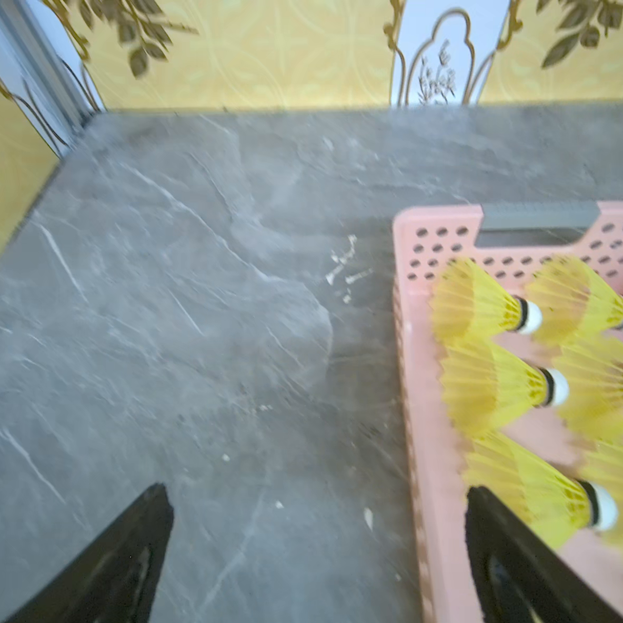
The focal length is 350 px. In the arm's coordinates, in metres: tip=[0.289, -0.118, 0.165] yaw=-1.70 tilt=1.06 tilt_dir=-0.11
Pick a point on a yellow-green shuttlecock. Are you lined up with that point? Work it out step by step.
Yellow-green shuttlecock: at (583, 308)
Where the gripper would land if it went straight down: (320, 536)
Error right in the picture ≈ 0.192 m
Error up in the picture ≈ 0.127 m
Picture right, in the arm's axes = (cos(yaw), sin(yaw)) = (cos(-1.70), sin(-1.70)) = (-0.129, -0.992)
Picture up, in the arm's axes = (-sin(yaw), cos(yaw)) = (0.992, -0.129)
Move = error right × picture right + error up × picture up = 0.192 × (-0.129, -0.992) + 0.127 × (0.992, -0.129) = (0.101, -0.207) m
New position = tip + move = (0.289, -0.118) + (0.101, -0.207) = (0.390, -0.325) m
Distance to move = √(0.101² + (-0.207)²) = 0.230 m
Lined up (within 0.02 m)? 0.230 ≥ 0.02, so no
